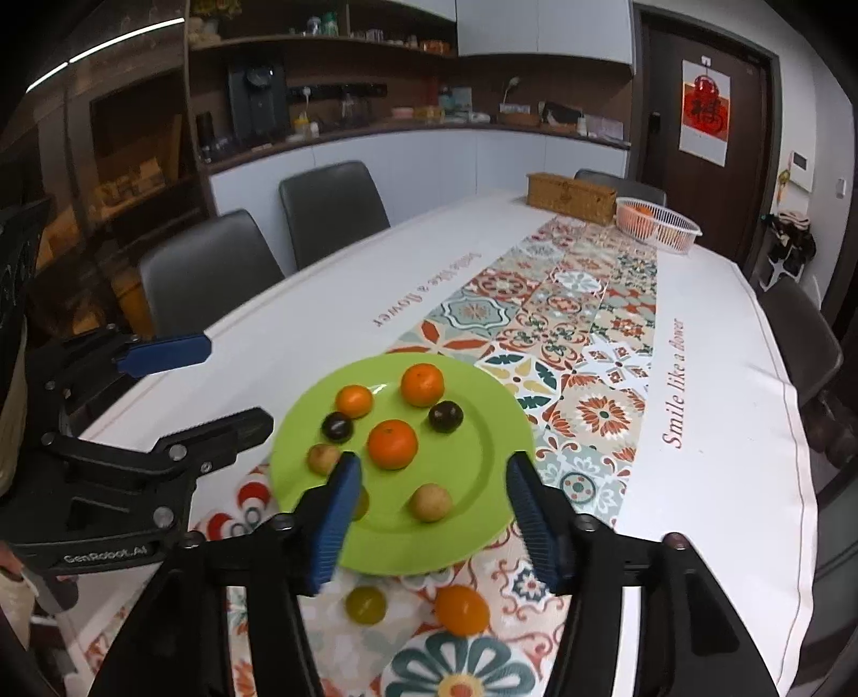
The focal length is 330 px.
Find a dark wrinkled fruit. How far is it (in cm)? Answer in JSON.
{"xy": [445, 417], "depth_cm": 27.4}
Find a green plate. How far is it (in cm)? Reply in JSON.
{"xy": [466, 460], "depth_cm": 26.1}
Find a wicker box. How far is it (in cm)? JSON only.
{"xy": [561, 194], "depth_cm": 78.2}
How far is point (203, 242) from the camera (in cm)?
66.6
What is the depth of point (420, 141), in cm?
126.3
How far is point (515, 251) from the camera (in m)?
0.594
